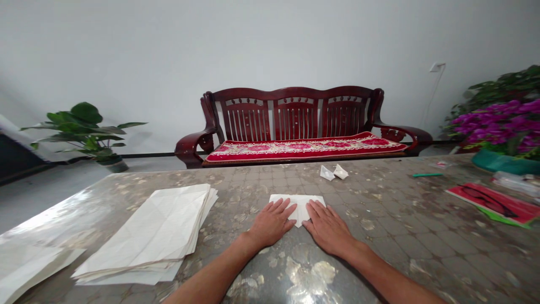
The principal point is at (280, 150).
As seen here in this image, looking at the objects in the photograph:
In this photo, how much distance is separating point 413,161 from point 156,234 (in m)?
1.074

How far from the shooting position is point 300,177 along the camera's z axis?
567 mm

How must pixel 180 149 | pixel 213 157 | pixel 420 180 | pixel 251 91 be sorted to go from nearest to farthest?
pixel 420 180, pixel 180 149, pixel 213 157, pixel 251 91

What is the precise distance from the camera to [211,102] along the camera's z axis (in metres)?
1.209

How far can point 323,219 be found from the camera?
0.351 m

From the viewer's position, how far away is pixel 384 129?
1.289 m

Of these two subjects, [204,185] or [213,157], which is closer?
[204,185]

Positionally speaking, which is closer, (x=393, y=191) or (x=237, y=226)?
(x=237, y=226)

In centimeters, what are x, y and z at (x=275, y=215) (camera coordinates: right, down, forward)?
(-1.3, 23.7, 36.4)

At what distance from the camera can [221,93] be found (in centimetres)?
121.4

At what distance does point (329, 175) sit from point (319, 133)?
3.343ft

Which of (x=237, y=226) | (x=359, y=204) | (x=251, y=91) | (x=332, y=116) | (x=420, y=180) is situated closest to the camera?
(x=237, y=226)

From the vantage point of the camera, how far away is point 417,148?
3.282ft

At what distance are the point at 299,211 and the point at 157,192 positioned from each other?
490mm

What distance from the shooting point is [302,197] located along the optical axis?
17.84 inches

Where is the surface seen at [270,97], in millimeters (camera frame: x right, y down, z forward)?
(-94, -660, 1249)

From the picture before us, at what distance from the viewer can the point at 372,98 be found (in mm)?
1311

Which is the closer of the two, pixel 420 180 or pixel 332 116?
pixel 420 180

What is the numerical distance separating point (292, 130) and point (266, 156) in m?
0.567

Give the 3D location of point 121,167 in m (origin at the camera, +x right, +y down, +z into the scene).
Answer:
(-1.881, 0.273, 1.571)

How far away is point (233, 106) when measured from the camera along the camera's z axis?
1.273m

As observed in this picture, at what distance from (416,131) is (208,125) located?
5.815 ft

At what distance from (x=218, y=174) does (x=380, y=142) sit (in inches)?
54.38
